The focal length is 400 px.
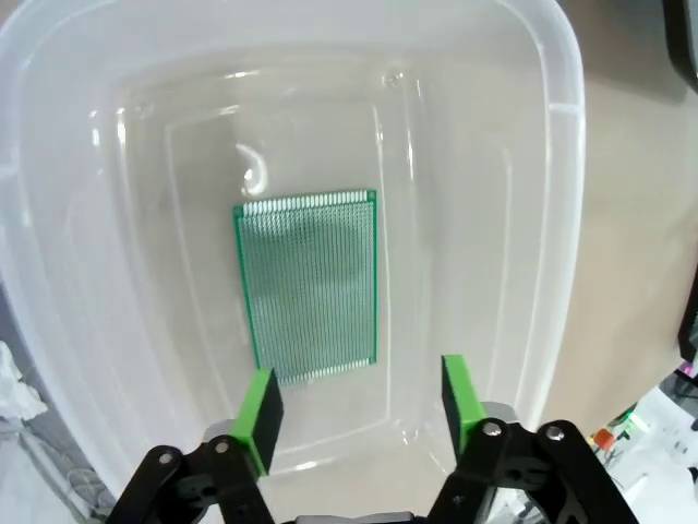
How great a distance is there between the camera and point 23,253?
0.300ft

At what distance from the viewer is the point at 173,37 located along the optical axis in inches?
6.25

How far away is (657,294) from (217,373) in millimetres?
514

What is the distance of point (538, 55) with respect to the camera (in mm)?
130

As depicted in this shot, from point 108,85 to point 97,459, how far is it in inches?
6.58

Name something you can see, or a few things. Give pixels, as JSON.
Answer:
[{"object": "clear box", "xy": [567, 164]}]

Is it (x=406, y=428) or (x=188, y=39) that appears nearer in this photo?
(x=188, y=39)

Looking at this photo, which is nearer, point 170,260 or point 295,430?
point 170,260

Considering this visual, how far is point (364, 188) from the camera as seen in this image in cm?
22.3

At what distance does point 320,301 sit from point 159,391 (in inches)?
4.65

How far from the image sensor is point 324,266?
9.11 inches

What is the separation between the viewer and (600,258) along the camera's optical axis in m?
0.327

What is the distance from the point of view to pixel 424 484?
351 mm

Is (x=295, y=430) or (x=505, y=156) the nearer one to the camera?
(x=505, y=156)

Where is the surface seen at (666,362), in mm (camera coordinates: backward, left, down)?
(-509, -549, 164)

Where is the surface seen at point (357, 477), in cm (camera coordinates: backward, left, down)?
(-31.2, -0.8, 18.2)

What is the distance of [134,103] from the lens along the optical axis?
0.164 m

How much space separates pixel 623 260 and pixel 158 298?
419mm
